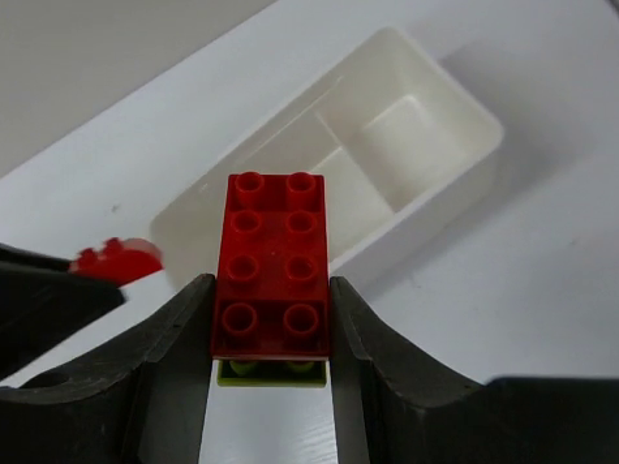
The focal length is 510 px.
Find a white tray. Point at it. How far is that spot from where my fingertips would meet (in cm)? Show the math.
Where the fingertips would meet: pixel (271, 289), depth ≈ 14.9 cm
White tray: pixel (403, 145), depth ≈ 45.6 cm
Ahead = object depth - fingertip depth = 45.6 - 14.9 = 30.7 cm
Right of the fingertips ≈ 10.5 cm
Down from the fingertips ≈ -8.8 cm
Straight-line distance = sqrt(ahead^2 + right^2 + down^2) = sqrt(30.7^2 + 10.5^2 + (-8.8)^2) = 33.6 cm
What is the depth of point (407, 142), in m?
0.455
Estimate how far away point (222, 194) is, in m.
0.447
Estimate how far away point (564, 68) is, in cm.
41.2
